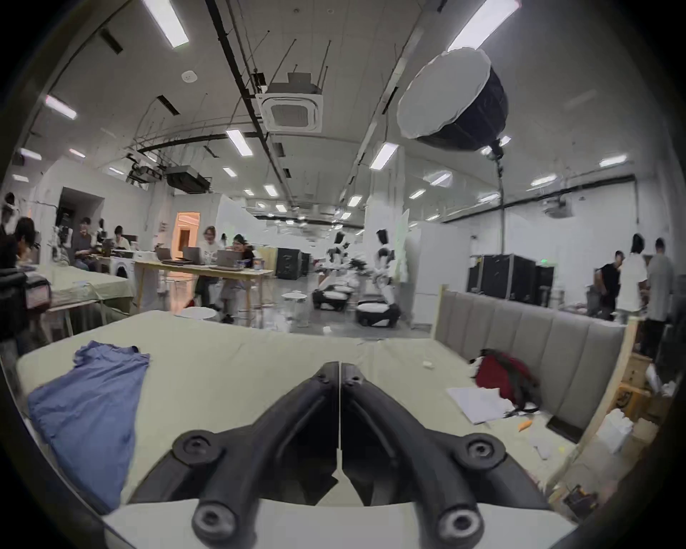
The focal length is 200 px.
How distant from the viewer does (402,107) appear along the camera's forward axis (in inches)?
44.31

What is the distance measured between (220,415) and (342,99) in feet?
19.67

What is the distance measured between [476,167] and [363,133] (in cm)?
436.3

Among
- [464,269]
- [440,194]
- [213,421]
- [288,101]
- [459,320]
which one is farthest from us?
[440,194]

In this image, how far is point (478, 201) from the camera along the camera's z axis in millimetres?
7001

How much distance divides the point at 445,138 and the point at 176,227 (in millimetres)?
8242

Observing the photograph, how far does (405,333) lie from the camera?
2875 mm

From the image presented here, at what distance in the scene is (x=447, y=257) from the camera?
316.3 centimetres

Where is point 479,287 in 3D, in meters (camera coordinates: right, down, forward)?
(3.117, 0.301, 3.980)

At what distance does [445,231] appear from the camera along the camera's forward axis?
3.13 meters

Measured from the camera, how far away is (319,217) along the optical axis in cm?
847.0

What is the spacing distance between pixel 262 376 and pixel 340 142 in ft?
23.30

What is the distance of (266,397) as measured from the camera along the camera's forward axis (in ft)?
1.76

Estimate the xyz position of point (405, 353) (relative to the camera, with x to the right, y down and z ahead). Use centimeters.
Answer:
(33.8, 42.3, 101.1)

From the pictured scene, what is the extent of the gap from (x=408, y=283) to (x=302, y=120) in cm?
343.6

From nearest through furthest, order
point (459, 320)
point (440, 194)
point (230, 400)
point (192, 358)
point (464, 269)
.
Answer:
point (230, 400) → point (192, 358) → point (459, 320) → point (464, 269) → point (440, 194)

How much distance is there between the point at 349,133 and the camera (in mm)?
5403

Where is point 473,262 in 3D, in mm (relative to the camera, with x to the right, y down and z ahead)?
(3201, -308, 4311)

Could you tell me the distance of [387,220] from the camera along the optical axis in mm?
6154

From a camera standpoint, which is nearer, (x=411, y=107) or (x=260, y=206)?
(x=411, y=107)

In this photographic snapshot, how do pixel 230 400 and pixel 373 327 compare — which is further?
pixel 373 327

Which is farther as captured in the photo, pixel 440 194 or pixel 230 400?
pixel 440 194

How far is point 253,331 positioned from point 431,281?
2.92 metres
